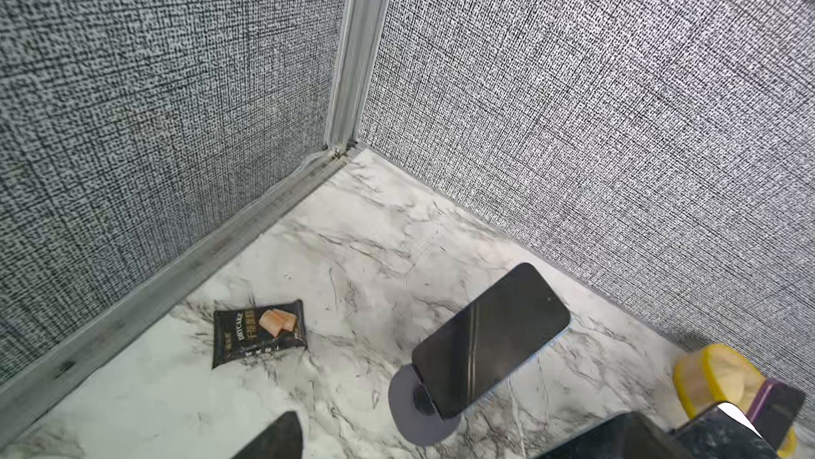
For the next grasp on the black snack packet at pixel x=268, y=328, shift left or shift right? Tell me briefly.
My answer: left.
Can you tell how far the black snack packet at pixel x=268, y=328 is from the camera? Tell me briefly.
Depth: 30.8cm.
